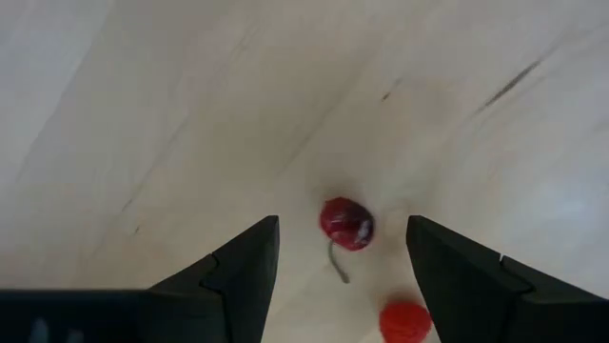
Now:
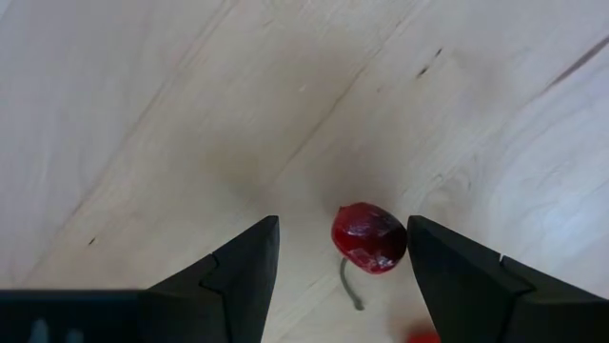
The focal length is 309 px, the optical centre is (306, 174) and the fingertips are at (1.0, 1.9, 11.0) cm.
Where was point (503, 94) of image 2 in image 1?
[448, 114]
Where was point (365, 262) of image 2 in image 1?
[345, 242]
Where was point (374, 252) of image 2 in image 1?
[351, 234]
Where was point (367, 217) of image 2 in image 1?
[345, 208]
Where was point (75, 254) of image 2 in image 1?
[123, 241]
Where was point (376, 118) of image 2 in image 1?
[351, 131]
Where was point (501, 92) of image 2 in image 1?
[447, 112]
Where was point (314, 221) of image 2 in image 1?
[306, 212]
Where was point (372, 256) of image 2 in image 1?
[350, 237]
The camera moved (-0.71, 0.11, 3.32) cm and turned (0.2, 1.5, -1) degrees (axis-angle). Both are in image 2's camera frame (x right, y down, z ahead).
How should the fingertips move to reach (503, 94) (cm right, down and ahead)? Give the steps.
Match in image 1: (448, 114)
Lens distortion: small
With the camera's turn undone = (448, 114) rotated by (-0.2, -1.5, 1) degrees = (439, 118)
Disparity in x = 439 − 503 = -64 px
Pixels from centre = 439 − 306 = 133 px
Depth = (focal length × move right − pixels from centre × move ahead) ÷ disparity = (309 × (-0.71) − 133 × 3.32) ÷ (-64) = (-219.39 − 441.56) ÷ (-64) = -660.95 ÷ (-64) = 10.3 cm
Right of the camera = (x − centre x) × depth ÷ focal length = (503 − 306) × 10.3 ÷ 309 = 6.6 cm
Down from the camera = (y − centre y) × depth ÷ focal length = (94 − 174) × 10.3 ÷ 309 = -2.7 cm
From the fingertips = (right, down, depth) − fingertips = (6.6, -2.7, 10.3) − (1.0, 1.9, 11.0) = (5.6, -4.6, -0.7) cm
Is that point where the fingertips would close? no
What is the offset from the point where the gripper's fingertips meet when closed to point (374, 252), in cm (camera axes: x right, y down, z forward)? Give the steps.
Match in image 1: (351, 234)
Lens distortion: small
With the camera's turn undone = (351, 234) rotated by (-0.2, -1.5, 1) degrees = (342, 236)
Disparity in x = 342 − 374 = -32 px
Pixels from centre = 342 − 306 = 36 px
Depth = (focal length × move right − pixels from centre × move ahead) ÷ disparity = (309 × (-0.71) − 36 × 3.32) ÷ (-32) = (-219.39 − 119.52) ÷ (-32) = -338.91 ÷ (-32) = 10.6 cm
Right of the camera = (x − centre x) × depth ÷ focal length = (374 − 306) × 10.6 ÷ 309 = 2.3 cm
Down from the camera = (y − centre y) × depth ÷ focal length = (252 − 174) × 10.6 ÷ 309 = 2.7 cm
From the fingertips = (right, down, depth) − fingertips = (2.3, 2.7, 10.6) − (1.0, 1.9, 11.0) = (1.3, 0.8, -0.4) cm
Is that point where the fingertips would close? yes
